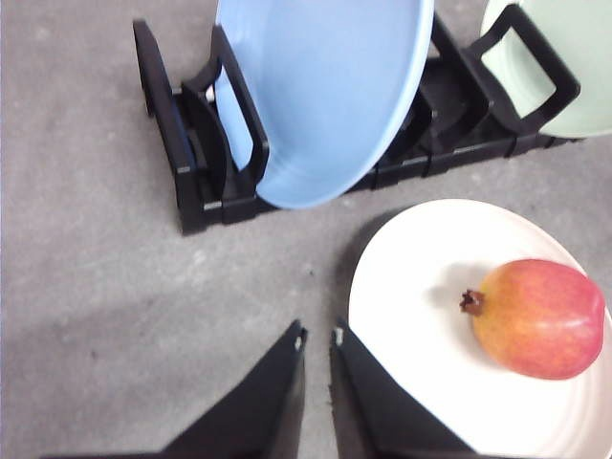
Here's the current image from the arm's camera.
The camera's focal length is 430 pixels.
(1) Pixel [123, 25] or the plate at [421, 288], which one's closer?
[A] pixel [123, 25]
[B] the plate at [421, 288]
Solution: B
